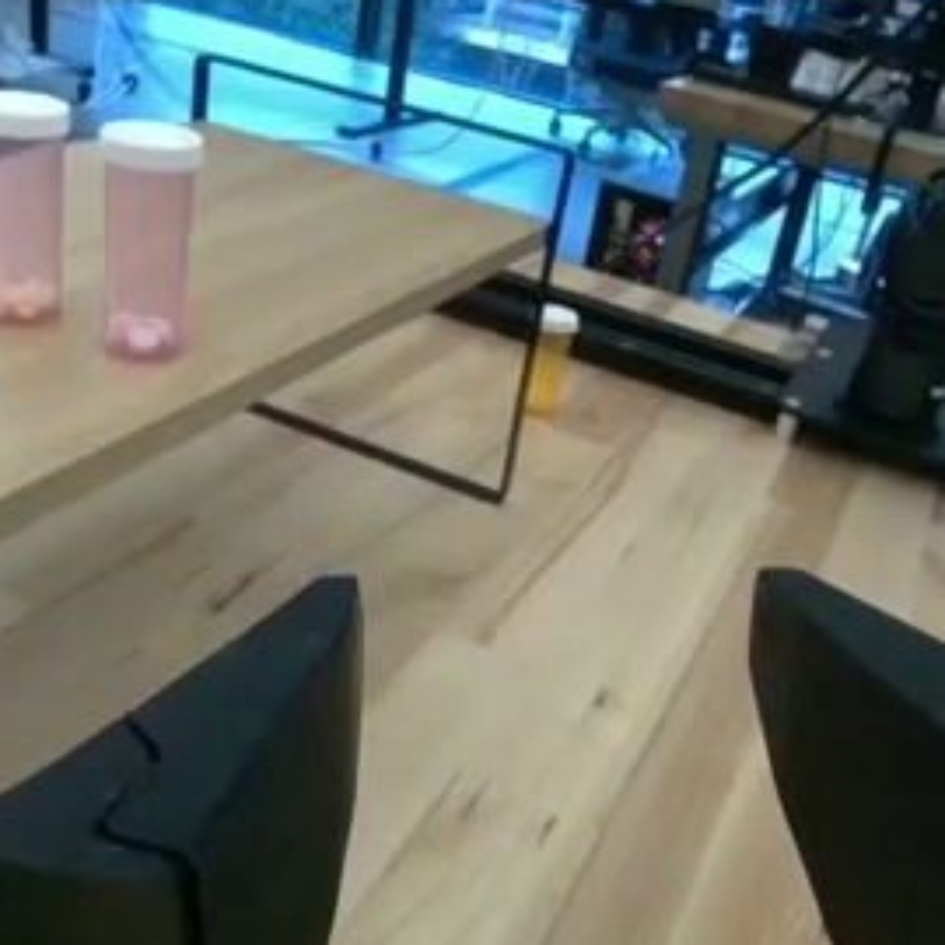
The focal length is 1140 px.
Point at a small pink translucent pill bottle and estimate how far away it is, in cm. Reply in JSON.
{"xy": [148, 148], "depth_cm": 29.4}
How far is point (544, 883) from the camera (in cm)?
36.2
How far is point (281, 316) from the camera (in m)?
0.365
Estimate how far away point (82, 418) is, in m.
0.283
